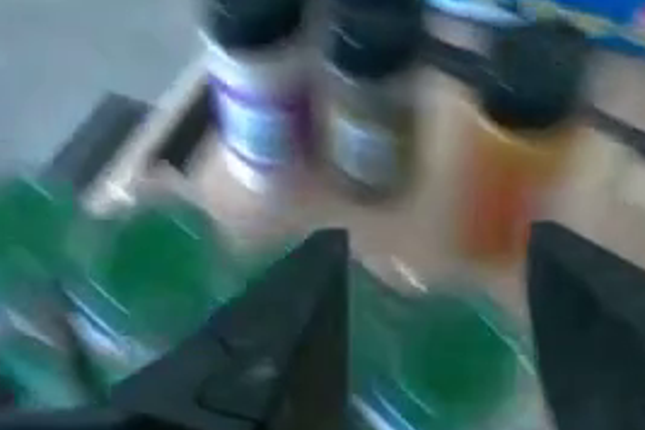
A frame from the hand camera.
To grasp the lid at x=537, y=61, the gripper must open about 1.4 inches.
From the lens, the lid at x=537, y=61 is about 10.9 inches away.
